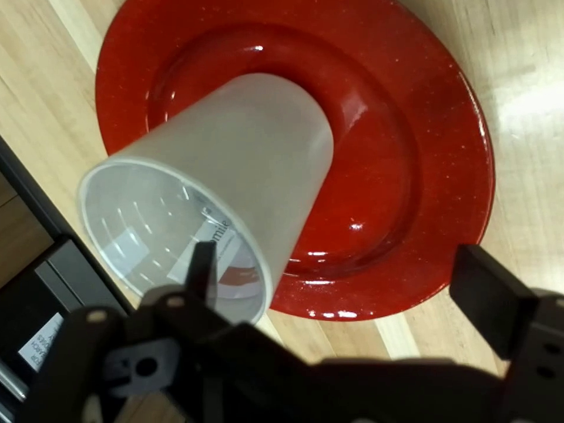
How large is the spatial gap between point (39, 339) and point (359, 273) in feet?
8.242

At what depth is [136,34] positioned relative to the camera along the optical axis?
25.3 centimetres

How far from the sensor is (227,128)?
19.1 centimetres

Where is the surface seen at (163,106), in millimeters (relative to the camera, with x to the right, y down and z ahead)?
(-82, -72, 293)

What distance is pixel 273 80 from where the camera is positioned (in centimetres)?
23.8

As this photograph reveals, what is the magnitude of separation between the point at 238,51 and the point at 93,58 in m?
0.127

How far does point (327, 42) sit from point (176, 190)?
0.113 m

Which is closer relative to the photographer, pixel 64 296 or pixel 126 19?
pixel 126 19

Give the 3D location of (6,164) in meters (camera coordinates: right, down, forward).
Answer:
(-1.455, -0.247, 2.196)

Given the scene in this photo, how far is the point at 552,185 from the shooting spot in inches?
9.16

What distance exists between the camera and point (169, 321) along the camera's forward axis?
0.104m

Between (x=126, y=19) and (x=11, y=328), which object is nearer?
(x=126, y=19)

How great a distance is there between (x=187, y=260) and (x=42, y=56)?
218mm

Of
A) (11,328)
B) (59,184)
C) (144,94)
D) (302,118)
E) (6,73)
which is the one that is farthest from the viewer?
(11,328)

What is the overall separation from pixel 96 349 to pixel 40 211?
2.583 m

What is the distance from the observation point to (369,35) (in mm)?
204

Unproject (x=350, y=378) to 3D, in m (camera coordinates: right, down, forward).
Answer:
(0.014, 0.034, 0.089)

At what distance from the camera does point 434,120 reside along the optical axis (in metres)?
0.216

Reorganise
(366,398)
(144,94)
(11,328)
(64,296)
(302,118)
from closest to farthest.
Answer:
(366,398) < (302,118) < (144,94) < (11,328) < (64,296)

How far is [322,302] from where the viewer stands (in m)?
0.325

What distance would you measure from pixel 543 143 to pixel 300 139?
0.394 ft

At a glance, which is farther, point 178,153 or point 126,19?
point 126,19

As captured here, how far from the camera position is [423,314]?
0.327 m
